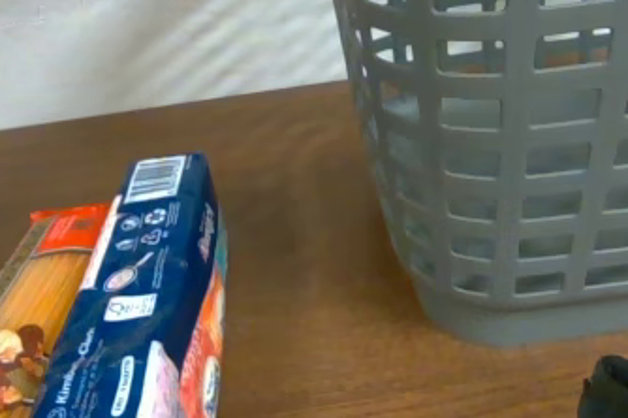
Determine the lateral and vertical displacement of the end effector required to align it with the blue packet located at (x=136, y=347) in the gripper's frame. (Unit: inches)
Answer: Left by 2.3 inches / down by 3.6 inches.
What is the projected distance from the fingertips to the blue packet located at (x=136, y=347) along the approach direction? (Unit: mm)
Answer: Roughly 114 millimetres.
